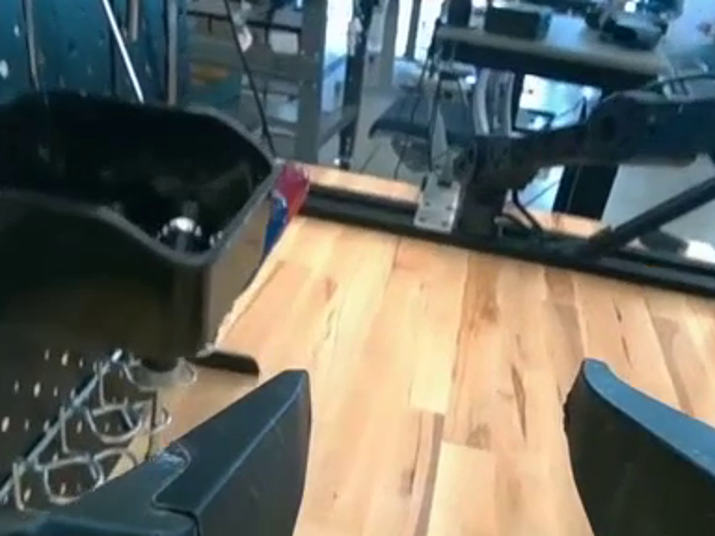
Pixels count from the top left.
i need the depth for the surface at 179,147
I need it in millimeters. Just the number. 265
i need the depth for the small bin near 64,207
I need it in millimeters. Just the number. 184
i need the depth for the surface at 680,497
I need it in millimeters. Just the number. 68
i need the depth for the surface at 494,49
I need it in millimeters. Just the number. 1225
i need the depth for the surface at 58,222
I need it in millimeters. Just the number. 186
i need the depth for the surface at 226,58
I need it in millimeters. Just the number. 2216
